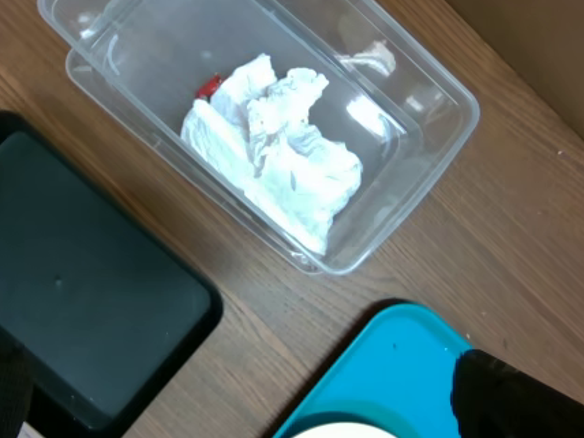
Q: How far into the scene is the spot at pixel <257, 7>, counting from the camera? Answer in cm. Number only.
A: 44.1
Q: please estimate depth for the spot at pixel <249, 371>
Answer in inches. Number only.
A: 16.7
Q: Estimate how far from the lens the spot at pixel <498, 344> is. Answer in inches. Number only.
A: 18.9
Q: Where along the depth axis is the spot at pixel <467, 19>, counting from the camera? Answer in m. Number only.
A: 0.489
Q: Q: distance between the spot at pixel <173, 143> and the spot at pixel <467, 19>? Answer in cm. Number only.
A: 34.8
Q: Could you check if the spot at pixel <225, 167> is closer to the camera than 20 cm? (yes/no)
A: no
